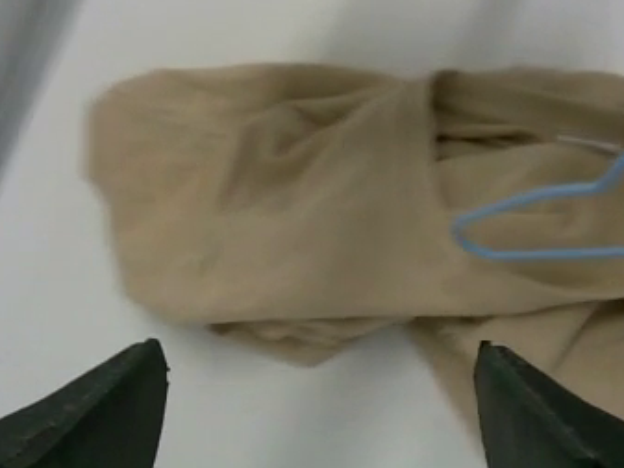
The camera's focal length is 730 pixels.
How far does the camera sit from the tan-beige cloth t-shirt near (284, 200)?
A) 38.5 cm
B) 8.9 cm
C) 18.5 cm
A)
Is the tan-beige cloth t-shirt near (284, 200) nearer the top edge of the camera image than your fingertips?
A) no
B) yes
B)
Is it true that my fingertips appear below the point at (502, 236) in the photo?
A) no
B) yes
B)
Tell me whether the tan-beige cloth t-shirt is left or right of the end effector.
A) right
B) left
B)
